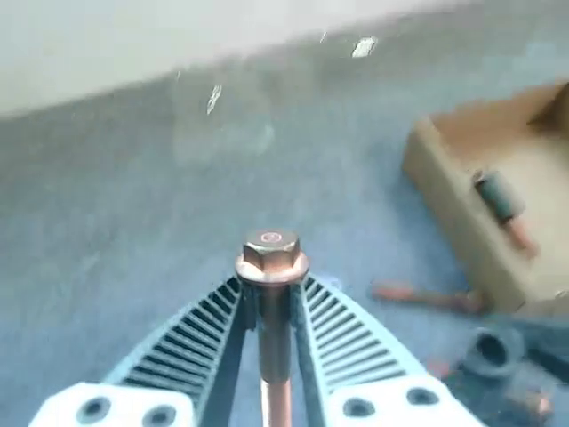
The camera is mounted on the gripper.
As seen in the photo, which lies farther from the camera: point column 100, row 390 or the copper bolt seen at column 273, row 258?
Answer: The copper bolt seen at column 273, row 258, by depth.
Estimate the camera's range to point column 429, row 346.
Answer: I'd estimate 27.1 centimetres.
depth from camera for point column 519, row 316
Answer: It's about 25.5 centimetres away.
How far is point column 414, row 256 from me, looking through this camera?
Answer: 30.9 centimetres from the camera.
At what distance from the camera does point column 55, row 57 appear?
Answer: It's roughly 39.9 centimetres from the lens.
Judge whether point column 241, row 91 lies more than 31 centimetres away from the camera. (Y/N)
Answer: Y
